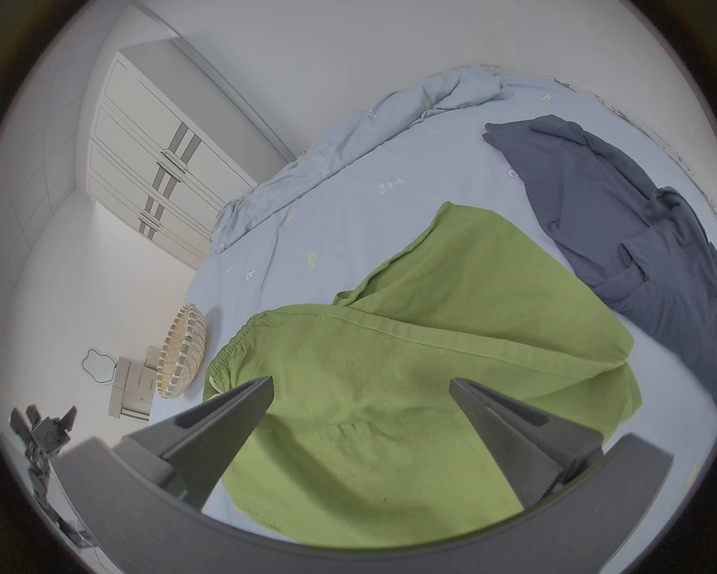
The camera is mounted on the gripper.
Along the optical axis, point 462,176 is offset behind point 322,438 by 9 centimeters.
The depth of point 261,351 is 25 centimeters.
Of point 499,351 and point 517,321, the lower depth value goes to point 499,351.
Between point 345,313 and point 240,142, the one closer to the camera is point 345,313.
